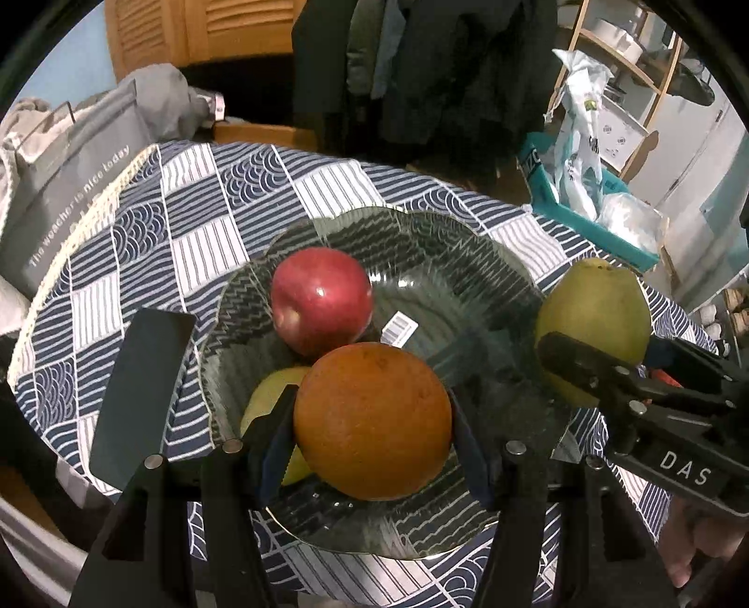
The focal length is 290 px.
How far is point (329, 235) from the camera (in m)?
0.235
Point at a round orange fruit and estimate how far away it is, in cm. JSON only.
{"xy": [371, 421], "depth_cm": 8.2}
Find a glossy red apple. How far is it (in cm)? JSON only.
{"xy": [322, 299], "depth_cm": 16.5}
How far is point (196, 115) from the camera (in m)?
0.452
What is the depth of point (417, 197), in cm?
28.2
